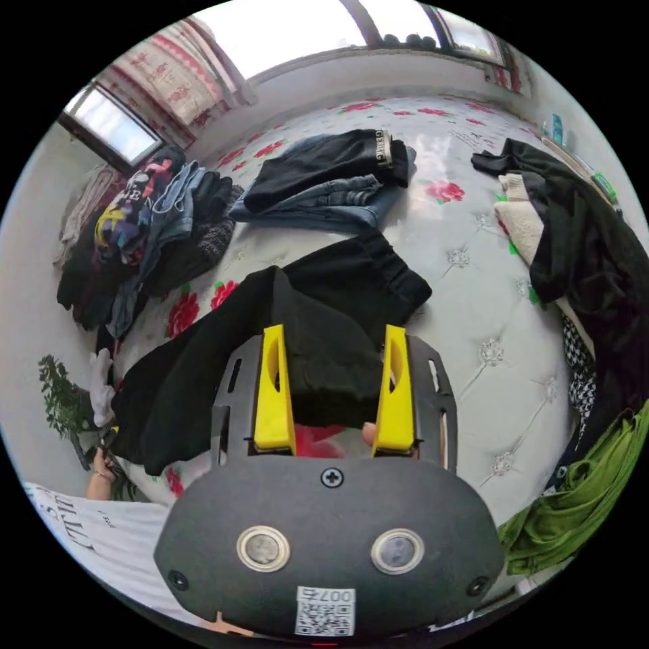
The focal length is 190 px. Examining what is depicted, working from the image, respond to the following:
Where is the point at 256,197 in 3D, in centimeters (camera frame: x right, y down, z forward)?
(-13.5, -26.2, 30.5)

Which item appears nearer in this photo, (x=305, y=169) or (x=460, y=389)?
(x=460, y=389)

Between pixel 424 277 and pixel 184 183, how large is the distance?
51.3 cm

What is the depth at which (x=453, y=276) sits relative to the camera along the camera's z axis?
0.705ft

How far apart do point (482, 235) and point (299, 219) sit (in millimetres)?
318

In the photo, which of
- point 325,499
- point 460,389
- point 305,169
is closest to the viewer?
point 325,499

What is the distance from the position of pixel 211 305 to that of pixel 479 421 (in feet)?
1.577

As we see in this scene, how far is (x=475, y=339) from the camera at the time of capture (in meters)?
0.186

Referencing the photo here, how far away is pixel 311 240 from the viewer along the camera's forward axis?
0.308 m

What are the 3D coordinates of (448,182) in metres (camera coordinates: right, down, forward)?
(0.244, -0.294, 0.258)

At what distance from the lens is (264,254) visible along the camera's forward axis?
338mm

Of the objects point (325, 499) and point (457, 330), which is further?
point (457, 330)

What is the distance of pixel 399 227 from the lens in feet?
0.857

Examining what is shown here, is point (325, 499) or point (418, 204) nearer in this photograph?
point (325, 499)

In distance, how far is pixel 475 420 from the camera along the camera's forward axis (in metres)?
0.161

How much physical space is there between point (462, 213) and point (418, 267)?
0.152m

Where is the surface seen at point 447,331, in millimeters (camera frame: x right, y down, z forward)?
(148, 1, 201)

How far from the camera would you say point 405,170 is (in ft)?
0.795

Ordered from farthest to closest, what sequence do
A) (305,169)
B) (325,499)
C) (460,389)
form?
(305,169)
(460,389)
(325,499)

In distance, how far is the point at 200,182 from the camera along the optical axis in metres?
0.313

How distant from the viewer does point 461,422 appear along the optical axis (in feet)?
0.548

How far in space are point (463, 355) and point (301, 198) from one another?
34.5 centimetres

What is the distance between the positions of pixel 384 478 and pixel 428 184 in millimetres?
437
